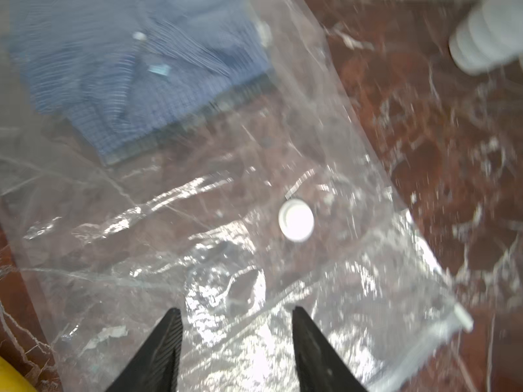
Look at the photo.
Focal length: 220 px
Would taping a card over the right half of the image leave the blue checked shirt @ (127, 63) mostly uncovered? Yes.
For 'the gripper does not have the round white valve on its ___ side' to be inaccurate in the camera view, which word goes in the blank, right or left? Right.
